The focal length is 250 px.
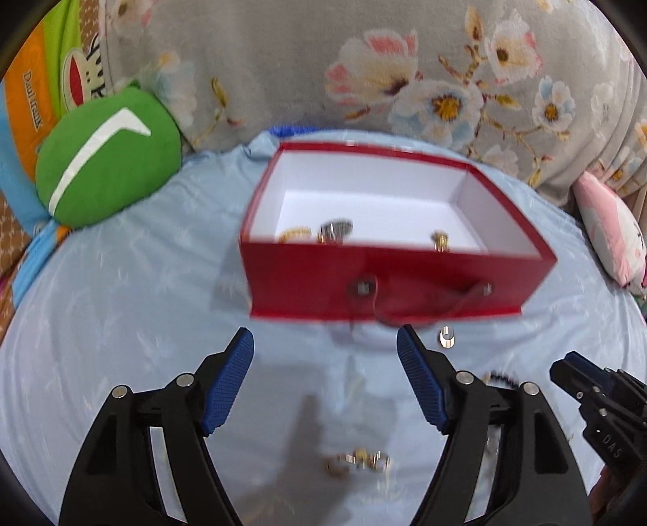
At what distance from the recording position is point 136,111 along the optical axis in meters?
0.34

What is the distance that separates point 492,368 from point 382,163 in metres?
0.32

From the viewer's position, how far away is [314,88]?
1.329ft

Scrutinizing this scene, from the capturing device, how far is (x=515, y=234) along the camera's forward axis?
0.854ft

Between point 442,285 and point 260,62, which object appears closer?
point 442,285

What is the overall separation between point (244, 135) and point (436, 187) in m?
0.41

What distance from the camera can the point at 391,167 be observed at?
0.37 m

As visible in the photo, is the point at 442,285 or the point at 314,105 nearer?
the point at 442,285

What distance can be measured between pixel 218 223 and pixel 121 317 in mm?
188

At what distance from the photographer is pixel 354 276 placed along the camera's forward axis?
0.19 m

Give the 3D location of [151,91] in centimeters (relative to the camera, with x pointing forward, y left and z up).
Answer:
(35.5, 38.5, 38.3)

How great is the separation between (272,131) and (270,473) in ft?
1.81

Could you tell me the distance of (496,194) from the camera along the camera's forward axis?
0.30 meters

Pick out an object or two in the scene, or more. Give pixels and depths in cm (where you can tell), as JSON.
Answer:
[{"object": "small hoop", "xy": [445, 336]}, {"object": "gold bangle", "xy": [294, 234]}, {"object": "silver watch", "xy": [335, 230], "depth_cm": 31.2}, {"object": "red box", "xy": [396, 275], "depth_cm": 19.1}, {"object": "pale blue bedsheet", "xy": [121, 323], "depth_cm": 20.1}]

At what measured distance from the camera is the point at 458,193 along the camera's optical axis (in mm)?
396

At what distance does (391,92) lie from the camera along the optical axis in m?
0.40

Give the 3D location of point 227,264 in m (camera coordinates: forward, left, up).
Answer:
(0.275, 0.112, -0.002)

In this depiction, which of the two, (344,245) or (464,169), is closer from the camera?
(344,245)
